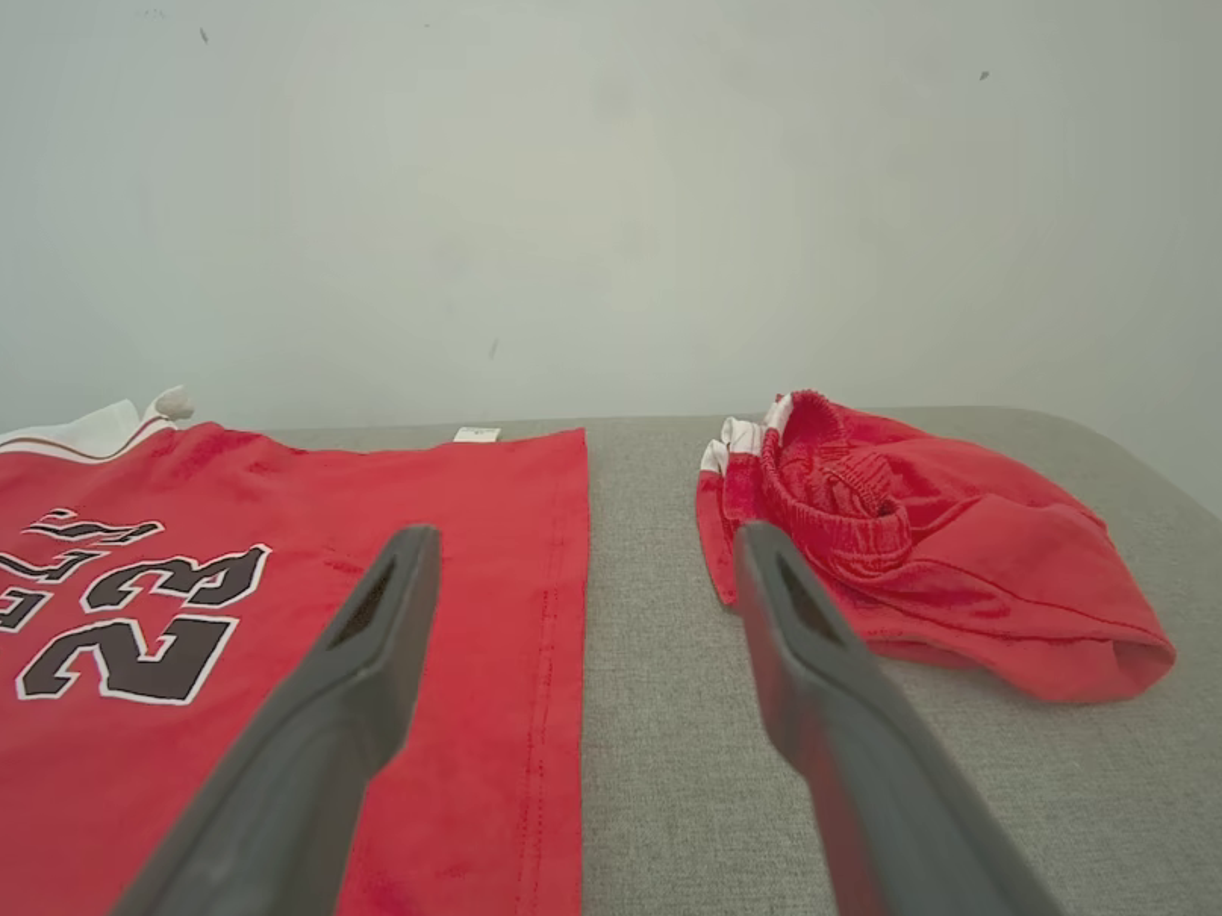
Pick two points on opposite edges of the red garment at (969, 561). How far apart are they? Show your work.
True span ≈ 19.9 cm
Edges: (700, 475), (1157, 622)
Span in pixels = √((1157 - 700)² + (622 - 475)²) = 480 px
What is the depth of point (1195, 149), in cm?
54.5
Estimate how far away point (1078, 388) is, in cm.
63.5
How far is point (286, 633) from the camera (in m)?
0.28
